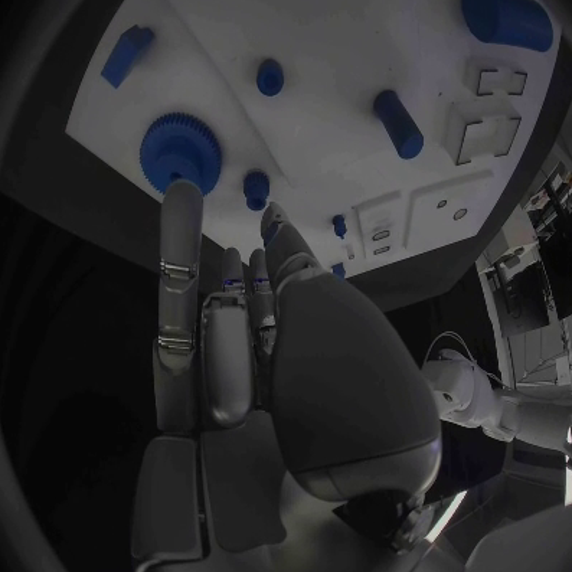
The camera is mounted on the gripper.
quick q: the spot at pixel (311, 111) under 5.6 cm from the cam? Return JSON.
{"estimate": false}

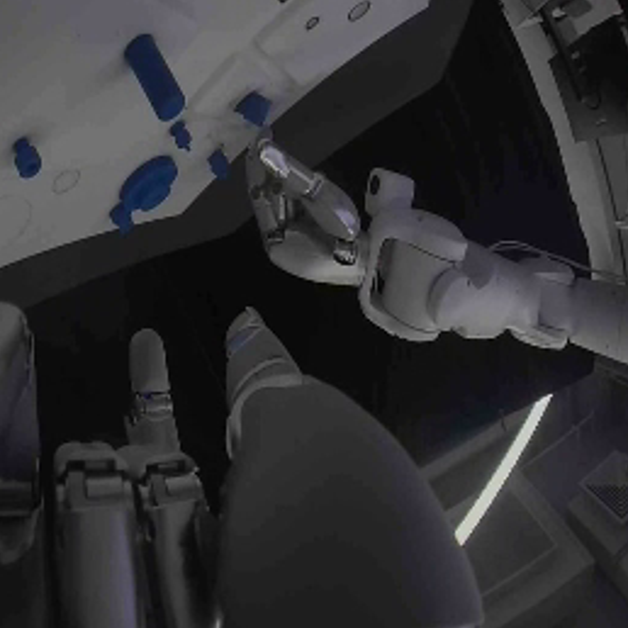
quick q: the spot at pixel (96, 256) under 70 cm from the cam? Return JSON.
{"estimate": true}

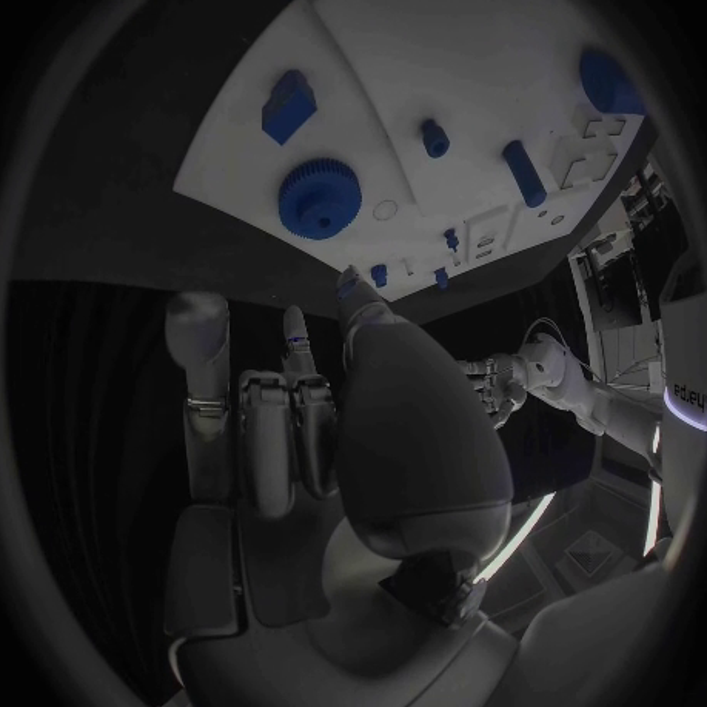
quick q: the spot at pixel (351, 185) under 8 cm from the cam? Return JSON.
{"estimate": false}

